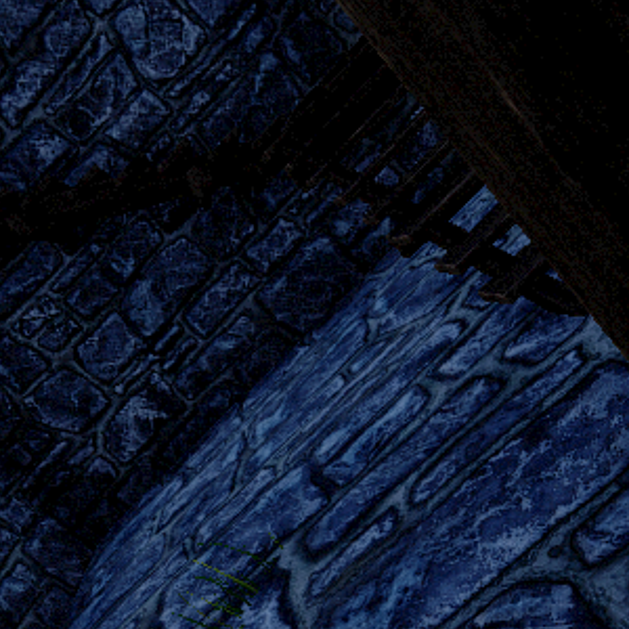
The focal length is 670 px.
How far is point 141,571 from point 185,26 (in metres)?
5.56

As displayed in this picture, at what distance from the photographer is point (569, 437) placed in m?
2.50

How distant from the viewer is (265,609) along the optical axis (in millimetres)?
3090

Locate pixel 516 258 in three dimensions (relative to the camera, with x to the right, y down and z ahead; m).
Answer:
(1.01, -0.25, 3.65)

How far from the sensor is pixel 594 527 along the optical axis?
6.62ft

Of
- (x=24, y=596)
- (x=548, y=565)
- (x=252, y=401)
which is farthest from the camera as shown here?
(x=252, y=401)

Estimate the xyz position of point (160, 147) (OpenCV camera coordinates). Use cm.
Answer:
(-169, -173, 763)

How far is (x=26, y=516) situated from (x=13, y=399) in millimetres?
1443

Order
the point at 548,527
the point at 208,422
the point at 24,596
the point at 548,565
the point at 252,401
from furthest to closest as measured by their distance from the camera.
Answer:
the point at 208,422, the point at 252,401, the point at 24,596, the point at 548,527, the point at 548,565

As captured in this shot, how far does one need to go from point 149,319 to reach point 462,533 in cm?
585

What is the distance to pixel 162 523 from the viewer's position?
6.01 metres

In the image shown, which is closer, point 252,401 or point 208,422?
point 252,401

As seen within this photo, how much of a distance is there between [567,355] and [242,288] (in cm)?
522

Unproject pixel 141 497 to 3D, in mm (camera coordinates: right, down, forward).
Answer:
(-2114, 2237, 7782)

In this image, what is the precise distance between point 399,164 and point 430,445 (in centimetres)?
526

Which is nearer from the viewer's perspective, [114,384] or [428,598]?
[428,598]

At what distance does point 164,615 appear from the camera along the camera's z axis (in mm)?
4021

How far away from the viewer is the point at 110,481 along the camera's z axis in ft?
25.5

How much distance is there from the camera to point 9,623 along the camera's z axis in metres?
5.17

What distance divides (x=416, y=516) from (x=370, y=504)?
0.45 meters

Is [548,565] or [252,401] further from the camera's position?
[252,401]

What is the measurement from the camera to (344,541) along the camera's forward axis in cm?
307

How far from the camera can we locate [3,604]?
531 cm
